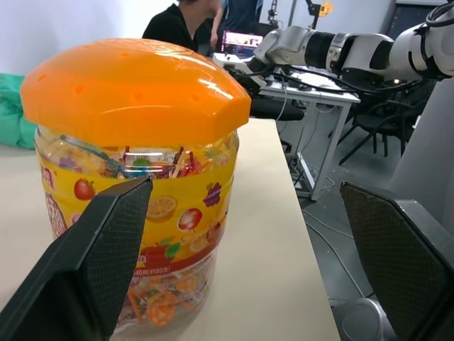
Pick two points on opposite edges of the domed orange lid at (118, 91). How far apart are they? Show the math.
Real size ≈ 11.1 cm
Opposite edges: (20, 90), (247, 94)
Apparent size = √((247 - 20)² + (94 - 90)²) = 227 px
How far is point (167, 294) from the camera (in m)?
0.19
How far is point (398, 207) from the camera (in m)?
0.07
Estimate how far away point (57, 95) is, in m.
0.12
